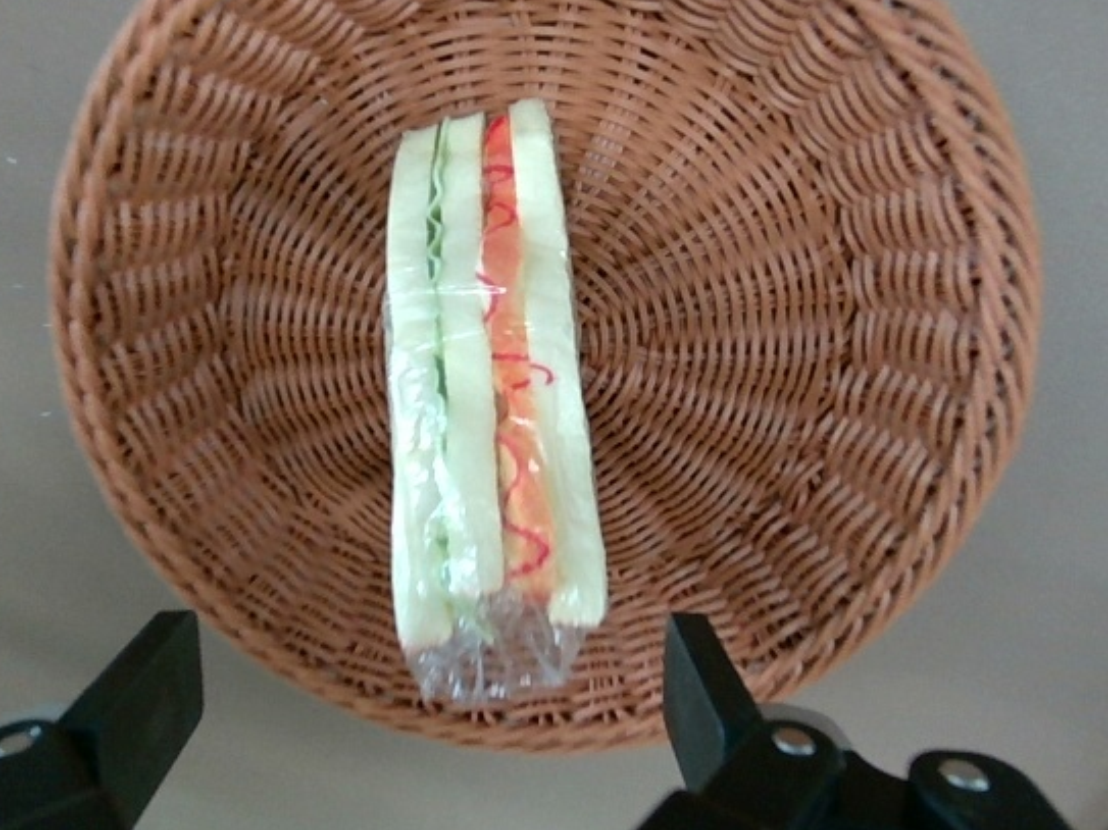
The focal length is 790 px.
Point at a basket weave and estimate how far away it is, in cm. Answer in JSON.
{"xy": [802, 233], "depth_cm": 25.9}
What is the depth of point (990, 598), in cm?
31.5
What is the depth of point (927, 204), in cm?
22.3
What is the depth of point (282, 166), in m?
0.27
